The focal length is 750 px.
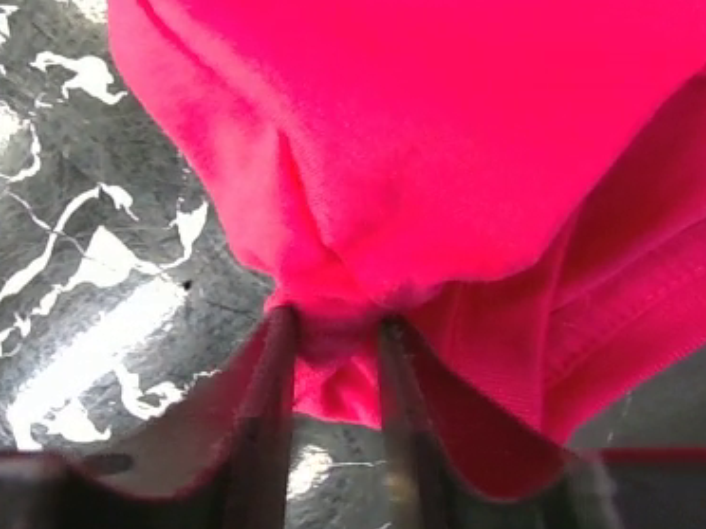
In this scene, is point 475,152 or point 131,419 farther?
point 131,419

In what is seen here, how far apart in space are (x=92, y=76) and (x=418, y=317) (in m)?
0.10

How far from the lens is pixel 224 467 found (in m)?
0.07

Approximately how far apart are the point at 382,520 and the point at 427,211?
0.366ft

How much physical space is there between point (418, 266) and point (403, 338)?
1.2 centimetres

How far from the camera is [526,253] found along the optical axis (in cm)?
12.3

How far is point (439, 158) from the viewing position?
11.7cm

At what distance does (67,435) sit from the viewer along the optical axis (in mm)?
228

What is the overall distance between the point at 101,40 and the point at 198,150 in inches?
1.88

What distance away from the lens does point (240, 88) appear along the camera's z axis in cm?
11.7

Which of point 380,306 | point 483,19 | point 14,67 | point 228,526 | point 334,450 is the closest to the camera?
point 228,526

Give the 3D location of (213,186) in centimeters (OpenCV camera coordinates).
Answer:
(-2.7, -1.5, 14.4)

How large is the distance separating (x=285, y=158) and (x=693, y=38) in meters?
0.07

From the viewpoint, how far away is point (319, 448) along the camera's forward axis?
0.20 meters

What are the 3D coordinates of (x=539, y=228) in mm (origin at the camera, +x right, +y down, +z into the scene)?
(30, -6, 120)

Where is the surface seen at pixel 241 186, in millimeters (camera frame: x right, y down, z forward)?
(-20, -14, 136)

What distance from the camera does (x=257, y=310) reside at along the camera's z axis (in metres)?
0.18

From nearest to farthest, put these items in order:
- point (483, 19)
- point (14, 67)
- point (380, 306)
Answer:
point (483, 19), point (380, 306), point (14, 67)

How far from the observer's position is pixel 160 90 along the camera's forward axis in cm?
13.0

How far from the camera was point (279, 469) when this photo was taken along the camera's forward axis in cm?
11.7

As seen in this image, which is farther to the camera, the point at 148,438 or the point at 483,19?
the point at 483,19

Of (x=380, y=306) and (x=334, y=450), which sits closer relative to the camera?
(x=380, y=306)

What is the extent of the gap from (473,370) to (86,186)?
0.351 ft
